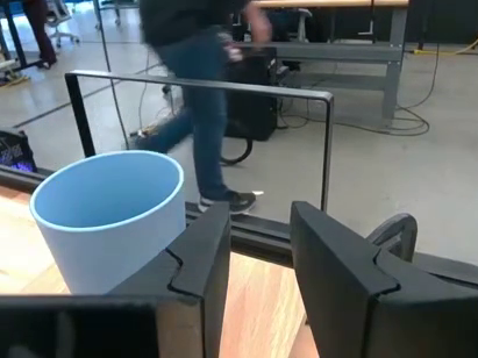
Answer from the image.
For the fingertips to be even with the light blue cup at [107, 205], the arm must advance 0.115 m.
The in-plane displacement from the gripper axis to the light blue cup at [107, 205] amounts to 0.089 m to the left and 0.059 m down.
